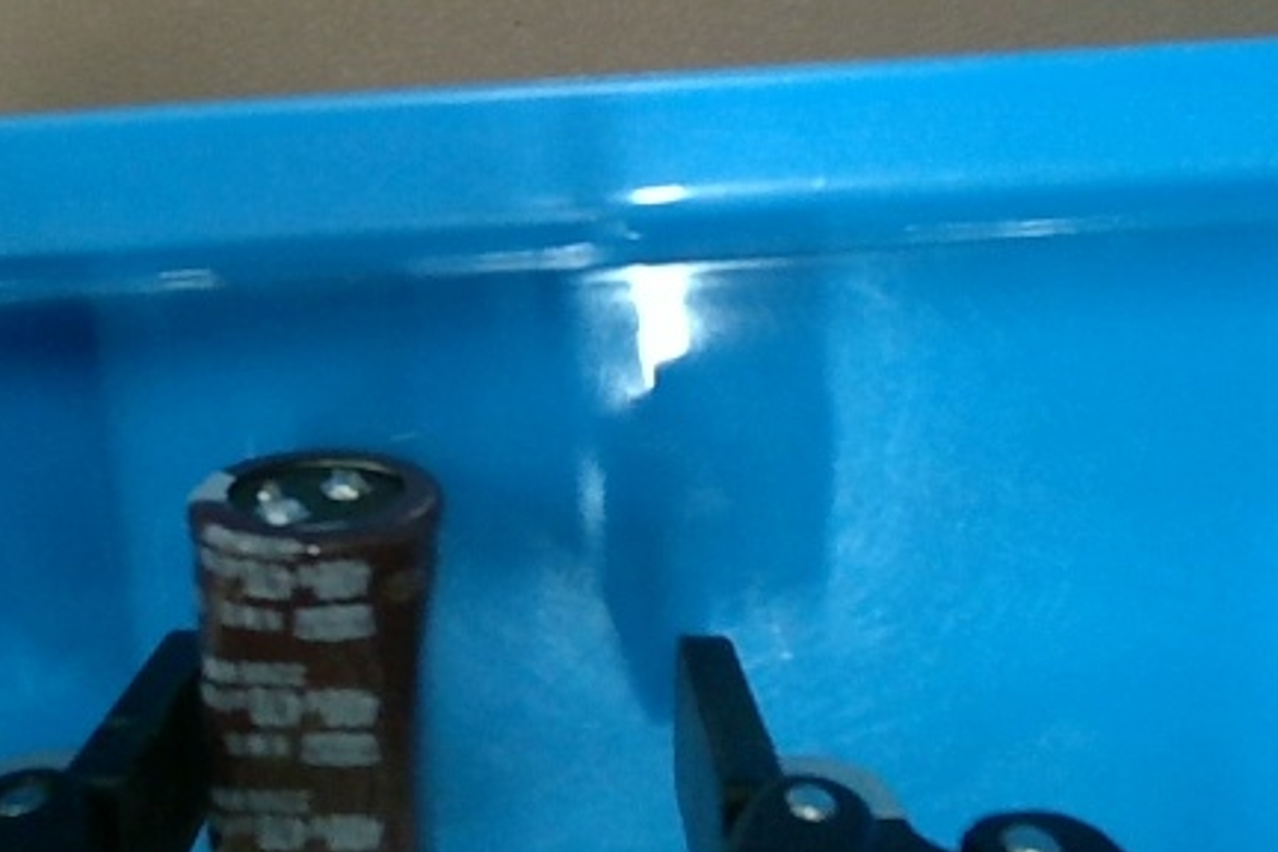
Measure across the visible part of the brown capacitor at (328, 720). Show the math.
Real size ≈ 2.4 cm
Endpoints: (205, 720), (418, 720)
Size in the image = 418 - 205 = 213 px
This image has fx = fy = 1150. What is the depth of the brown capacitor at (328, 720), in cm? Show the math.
Depth = focal length × real size / size in the image = 1150 × 2.4 / 213 = 13.0 cm
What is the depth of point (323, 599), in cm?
12.4
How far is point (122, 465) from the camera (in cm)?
15.0
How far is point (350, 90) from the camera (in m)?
0.143
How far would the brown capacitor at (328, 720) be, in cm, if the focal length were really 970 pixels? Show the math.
Depth = focal length × real size / size in the image = 970 × 2.4 / 213 = 10.9 cm
